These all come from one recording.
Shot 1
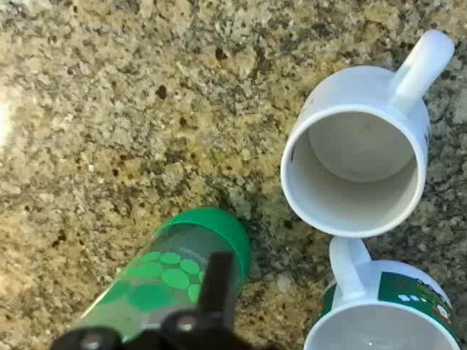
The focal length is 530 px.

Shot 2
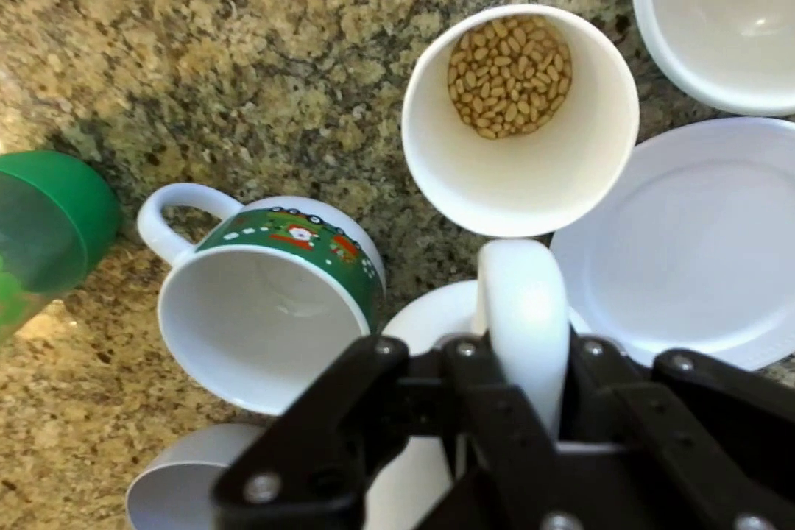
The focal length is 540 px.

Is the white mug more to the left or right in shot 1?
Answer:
right
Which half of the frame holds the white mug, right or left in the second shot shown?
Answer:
left
